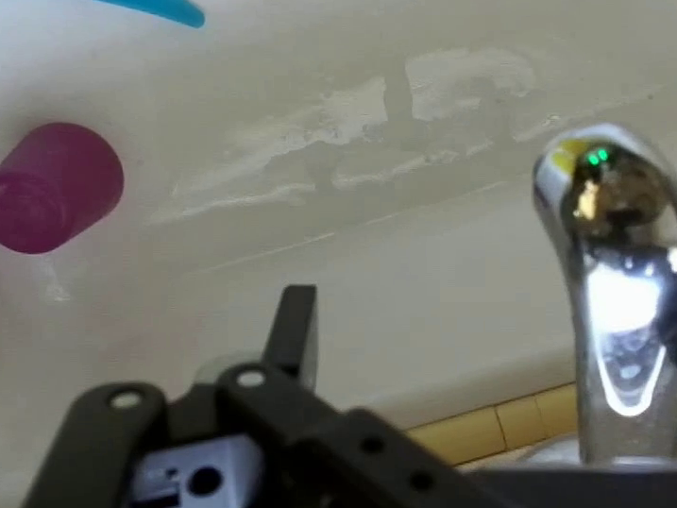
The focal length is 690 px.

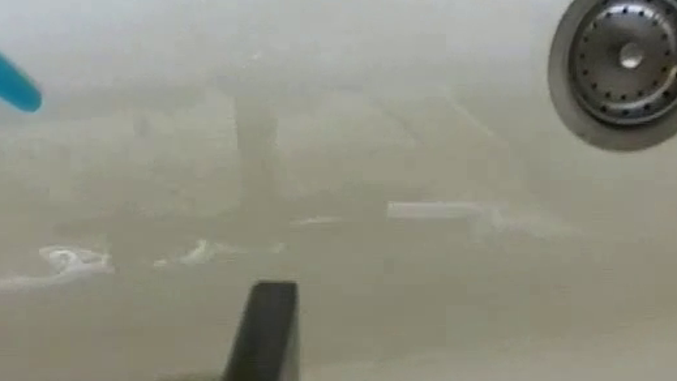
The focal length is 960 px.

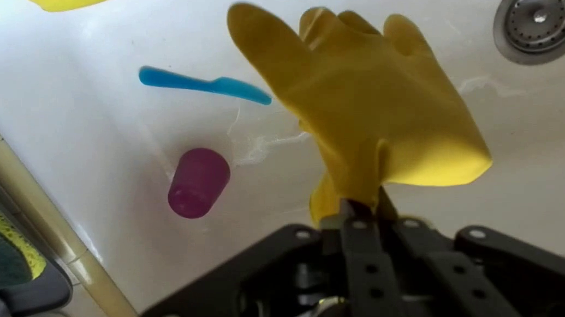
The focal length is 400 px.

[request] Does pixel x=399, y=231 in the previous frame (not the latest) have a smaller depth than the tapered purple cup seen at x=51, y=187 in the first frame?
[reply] nope
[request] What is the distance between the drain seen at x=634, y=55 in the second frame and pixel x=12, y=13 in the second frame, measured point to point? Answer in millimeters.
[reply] 352
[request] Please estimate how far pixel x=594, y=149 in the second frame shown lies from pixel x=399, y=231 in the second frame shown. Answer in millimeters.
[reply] 131
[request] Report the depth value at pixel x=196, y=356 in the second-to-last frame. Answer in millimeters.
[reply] 566
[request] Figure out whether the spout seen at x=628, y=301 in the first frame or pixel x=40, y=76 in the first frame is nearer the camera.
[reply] spout seen at x=628, y=301 in the first frame
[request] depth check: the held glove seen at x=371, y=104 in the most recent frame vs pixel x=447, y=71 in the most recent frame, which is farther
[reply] pixel x=447, y=71 in the most recent frame
